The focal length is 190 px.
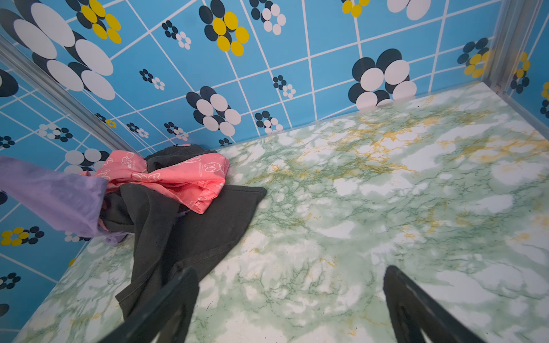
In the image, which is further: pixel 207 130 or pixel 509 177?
pixel 207 130

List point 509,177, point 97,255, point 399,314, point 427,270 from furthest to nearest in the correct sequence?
point 97,255 → point 509,177 → point 427,270 → point 399,314

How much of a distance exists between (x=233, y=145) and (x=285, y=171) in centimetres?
25.9

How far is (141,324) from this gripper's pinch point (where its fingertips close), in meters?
0.06

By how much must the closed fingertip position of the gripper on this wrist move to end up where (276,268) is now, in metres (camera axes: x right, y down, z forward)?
(-0.020, 0.111, 0.229)

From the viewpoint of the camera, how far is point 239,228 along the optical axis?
397mm

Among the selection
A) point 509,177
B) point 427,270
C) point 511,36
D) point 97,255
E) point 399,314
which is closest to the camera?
point 399,314

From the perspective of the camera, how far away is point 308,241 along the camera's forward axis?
0.33m

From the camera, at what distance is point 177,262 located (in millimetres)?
395

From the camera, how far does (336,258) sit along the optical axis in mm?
299

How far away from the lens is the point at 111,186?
1.513 ft

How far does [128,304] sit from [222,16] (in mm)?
578

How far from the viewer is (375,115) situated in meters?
0.48

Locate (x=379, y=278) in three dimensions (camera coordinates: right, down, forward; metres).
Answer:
(0.124, 0.143, 0.262)

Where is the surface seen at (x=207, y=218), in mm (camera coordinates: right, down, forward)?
(-193, 116, 453)

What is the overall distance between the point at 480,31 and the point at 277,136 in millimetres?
496

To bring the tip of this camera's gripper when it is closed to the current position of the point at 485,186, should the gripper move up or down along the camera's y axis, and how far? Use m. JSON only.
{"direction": "up", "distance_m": 0.022}

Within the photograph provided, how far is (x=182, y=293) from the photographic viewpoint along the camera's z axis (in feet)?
0.28

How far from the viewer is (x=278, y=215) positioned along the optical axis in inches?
15.36

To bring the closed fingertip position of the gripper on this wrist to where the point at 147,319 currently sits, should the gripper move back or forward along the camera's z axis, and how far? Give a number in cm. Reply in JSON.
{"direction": "back", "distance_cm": 2.8}

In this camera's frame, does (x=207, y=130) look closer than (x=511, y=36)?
No

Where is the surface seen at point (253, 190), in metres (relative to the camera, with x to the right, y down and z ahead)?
(-0.083, 0.053, 0.453)

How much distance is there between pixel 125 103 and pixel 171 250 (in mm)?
534

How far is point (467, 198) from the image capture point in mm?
285

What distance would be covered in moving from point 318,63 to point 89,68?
2.263 ft

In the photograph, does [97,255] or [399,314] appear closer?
[399,314]

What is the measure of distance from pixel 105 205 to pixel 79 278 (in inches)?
9.64
